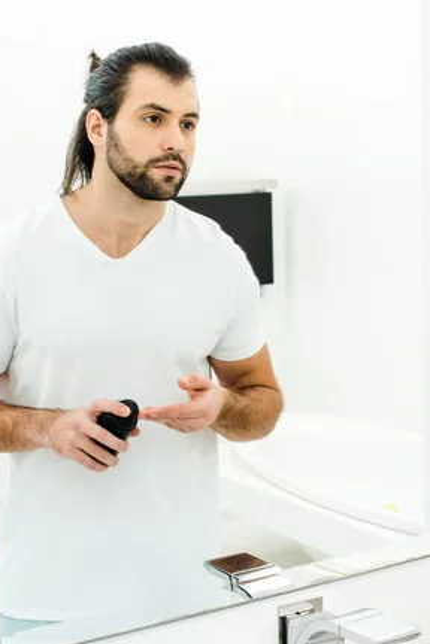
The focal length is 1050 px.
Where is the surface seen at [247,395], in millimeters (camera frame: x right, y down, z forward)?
(41, 94, 1332)

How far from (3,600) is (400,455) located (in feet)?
2.00

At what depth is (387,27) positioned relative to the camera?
1.43 m

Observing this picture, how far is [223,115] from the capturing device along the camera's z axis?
4.16 feet

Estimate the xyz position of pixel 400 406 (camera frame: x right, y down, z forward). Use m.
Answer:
(0.27, 0.12, 1.50)

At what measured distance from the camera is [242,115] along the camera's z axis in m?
1.28

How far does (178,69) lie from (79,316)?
1.03 ft

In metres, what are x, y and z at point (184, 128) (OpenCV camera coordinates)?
(-0.04, -0.23, 1.25)

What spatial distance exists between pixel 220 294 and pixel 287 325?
0.37 ft

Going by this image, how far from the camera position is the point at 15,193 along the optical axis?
3.76 feet

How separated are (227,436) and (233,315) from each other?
152 millimetres

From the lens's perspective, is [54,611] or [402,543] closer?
[54,611]

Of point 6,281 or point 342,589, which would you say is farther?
point 342,589

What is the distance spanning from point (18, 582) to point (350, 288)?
0.58 m

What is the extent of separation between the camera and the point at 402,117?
146 cm

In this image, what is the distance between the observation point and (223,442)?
4.30 ft

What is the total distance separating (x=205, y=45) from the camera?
1.24 m

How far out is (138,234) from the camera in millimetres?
1231

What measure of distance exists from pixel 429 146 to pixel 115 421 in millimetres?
625

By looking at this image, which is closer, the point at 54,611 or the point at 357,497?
the point at 54,611

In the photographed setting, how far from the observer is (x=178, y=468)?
50.5 inches
